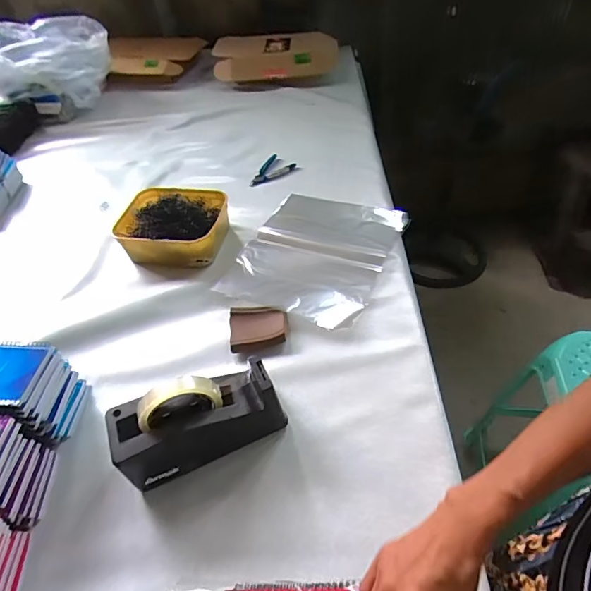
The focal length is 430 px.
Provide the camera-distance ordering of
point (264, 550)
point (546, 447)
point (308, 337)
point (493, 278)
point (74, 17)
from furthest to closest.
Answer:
point (493, 278)
point (74, 17)
point (308, 337)
point (264, 550)
point (546, 447)

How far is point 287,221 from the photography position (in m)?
0.876

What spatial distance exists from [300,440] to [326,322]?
18.3 centimetres

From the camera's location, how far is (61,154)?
1.174 meters

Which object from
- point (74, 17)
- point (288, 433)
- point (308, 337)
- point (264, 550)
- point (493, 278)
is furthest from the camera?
point (493, 278)

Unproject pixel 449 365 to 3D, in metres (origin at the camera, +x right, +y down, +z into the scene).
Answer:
(0.617, 0.281, 1.722)

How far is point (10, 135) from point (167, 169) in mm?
514

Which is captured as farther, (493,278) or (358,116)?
(493,278)

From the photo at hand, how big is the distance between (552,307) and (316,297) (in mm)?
1542

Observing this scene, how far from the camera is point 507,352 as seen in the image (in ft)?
5.720

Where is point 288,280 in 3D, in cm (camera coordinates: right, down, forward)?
(-1.3, -2.6, 74.9)

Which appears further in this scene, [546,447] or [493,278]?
[493,278]

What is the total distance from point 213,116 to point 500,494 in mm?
1207

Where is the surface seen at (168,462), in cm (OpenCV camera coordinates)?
(-15.2, 20.0, 51.3)

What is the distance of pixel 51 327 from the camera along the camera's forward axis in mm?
770

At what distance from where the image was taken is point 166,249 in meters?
0.780

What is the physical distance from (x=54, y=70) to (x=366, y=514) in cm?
139.3

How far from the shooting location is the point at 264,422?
55.1 cm

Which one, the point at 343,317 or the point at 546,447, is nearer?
the point at 546,447

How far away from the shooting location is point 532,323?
178.7 cm

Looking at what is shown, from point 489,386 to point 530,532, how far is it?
4.400 ft

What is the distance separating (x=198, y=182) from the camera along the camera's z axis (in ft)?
3.333

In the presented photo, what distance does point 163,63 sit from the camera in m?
1.390
